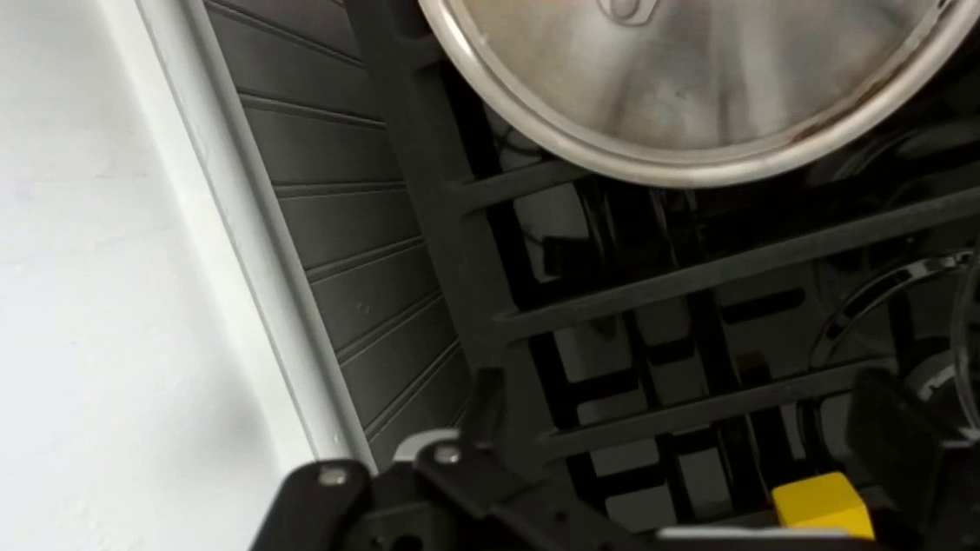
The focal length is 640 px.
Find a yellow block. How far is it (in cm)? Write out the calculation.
Pixel: (820, 502)
Endpoints: (771, 494), (866, 507)
Span in pixels = √((866 - 771)² + (507 - 494)²) = 96 px
Real span ≈ 3.3 cm
Depth = focal length · real span / span in pixels = 640 · 3.3 / 96 = 22.0 cm
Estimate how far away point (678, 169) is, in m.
0.21
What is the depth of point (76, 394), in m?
0.19
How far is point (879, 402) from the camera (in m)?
0.15
